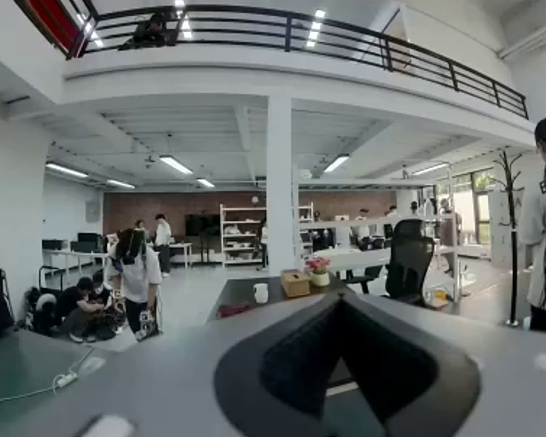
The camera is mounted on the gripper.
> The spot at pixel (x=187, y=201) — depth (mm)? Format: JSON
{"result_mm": 6225}
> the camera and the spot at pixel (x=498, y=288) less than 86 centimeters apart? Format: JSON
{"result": false}
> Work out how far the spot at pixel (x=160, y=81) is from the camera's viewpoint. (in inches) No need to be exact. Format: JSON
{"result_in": 68}
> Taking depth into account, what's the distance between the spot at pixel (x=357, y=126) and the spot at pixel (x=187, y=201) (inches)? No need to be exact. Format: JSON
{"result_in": 198}
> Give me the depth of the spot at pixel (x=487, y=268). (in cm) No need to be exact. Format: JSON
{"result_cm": 297}
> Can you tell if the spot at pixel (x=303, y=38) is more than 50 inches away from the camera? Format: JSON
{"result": true}
